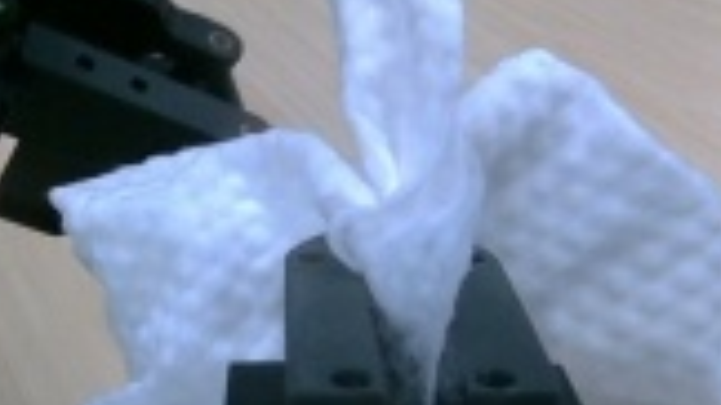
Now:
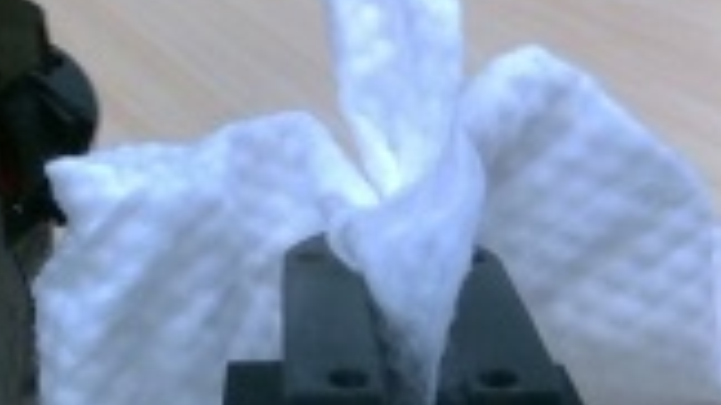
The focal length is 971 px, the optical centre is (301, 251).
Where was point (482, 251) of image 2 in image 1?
moved
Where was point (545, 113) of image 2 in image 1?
moved
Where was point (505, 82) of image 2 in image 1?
moved
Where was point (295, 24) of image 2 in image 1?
hidden
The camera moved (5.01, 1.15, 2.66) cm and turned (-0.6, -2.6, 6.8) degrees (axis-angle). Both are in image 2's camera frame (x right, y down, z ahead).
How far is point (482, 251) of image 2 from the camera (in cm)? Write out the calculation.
In image 1: it moved, so can't triangulate
Depth by eye ~ 9.8 cm
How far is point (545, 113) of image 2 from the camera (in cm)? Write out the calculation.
In image 1: it moved, so can't triangulate
Depth by eye ~ 9.7 cm
